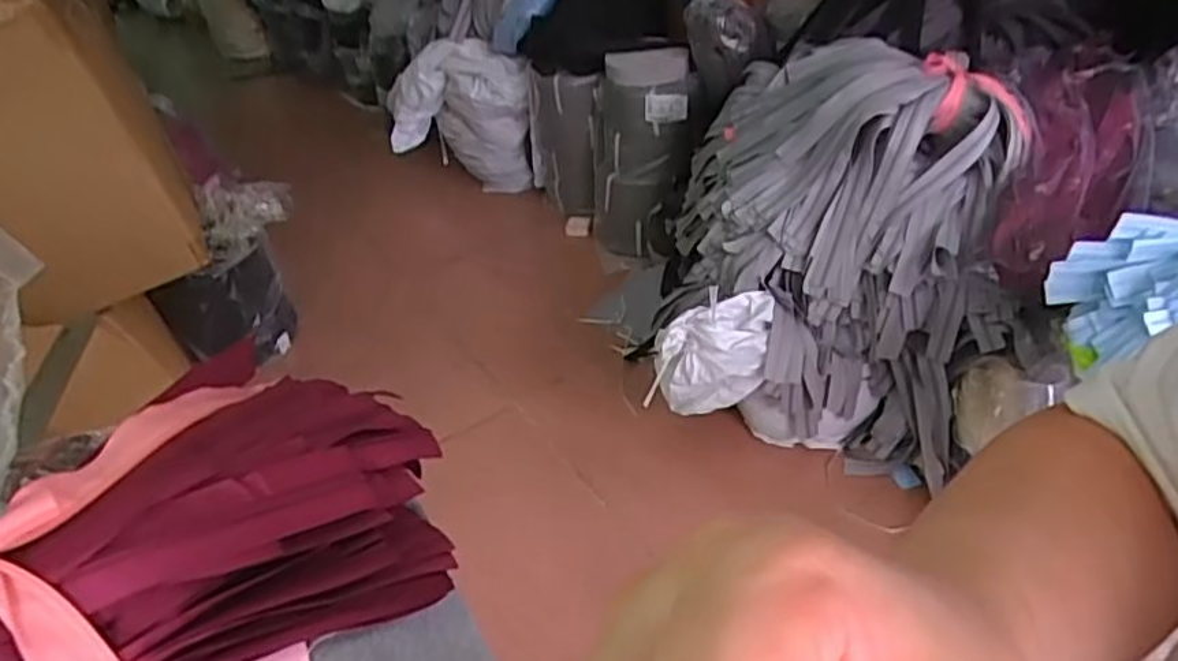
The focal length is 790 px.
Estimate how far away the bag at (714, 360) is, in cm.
135.2
